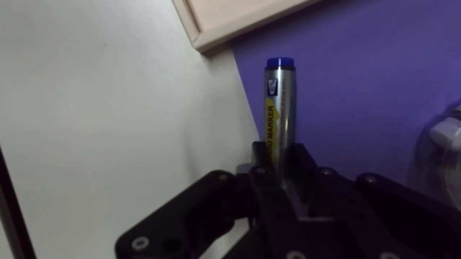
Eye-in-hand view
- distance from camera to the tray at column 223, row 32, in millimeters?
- About 159 mm.
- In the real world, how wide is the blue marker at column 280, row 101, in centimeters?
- About 2.0 cm.
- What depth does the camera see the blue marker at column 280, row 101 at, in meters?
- About 0.164 m.
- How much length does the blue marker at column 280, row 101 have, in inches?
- About 3.0 in.
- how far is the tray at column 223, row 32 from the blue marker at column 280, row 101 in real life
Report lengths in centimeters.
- About 5.4 cm.
